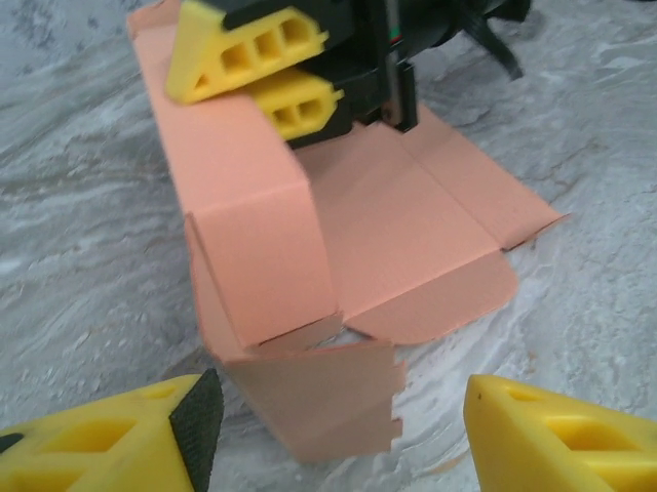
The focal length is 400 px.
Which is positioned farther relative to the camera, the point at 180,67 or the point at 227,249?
the point at 180,67

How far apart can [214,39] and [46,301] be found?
179mm

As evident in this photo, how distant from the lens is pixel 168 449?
0.224ft

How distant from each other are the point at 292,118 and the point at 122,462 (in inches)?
5.73

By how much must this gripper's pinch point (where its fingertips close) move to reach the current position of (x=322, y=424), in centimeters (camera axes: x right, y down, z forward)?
(-0.5, 2.2, 3.5)

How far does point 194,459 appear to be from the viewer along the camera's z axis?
79 millimetres

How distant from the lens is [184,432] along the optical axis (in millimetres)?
75

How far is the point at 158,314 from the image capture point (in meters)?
0.214

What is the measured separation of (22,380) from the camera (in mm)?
195

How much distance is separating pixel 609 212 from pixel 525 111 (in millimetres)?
114

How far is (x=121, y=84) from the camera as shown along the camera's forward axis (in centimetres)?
39.1

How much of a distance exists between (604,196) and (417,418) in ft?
0.605

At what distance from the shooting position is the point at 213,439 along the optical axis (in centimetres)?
9.0

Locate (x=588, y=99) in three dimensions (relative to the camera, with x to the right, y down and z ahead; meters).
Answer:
(0.202, -0.116, 0.315)

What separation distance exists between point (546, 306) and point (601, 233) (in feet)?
0.216

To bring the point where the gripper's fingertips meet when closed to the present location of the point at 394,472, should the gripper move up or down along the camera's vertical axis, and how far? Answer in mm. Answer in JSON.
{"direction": "down", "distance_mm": 54}

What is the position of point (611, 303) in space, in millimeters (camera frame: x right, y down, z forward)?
(138, 29, 198)

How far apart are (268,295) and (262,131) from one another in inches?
2.24

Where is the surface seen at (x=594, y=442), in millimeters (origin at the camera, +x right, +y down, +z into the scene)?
(45, 34, 68)

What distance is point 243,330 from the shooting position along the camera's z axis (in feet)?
0.425

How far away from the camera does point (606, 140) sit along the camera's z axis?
0.920 ft

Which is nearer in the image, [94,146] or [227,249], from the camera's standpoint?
[227,249]

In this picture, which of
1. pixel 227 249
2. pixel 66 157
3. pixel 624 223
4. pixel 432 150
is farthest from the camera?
pixel 66 157

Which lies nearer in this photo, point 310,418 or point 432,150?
point 310,418

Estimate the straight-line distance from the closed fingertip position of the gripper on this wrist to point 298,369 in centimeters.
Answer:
1.3

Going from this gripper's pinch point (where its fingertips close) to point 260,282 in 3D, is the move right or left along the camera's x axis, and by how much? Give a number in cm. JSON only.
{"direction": "left", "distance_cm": 2.4}

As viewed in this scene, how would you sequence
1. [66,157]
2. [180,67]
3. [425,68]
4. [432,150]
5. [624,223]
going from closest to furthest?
1. [180,67]
2. [624,223]
3. [432,150]
4. [66,157]
5. [425,68]
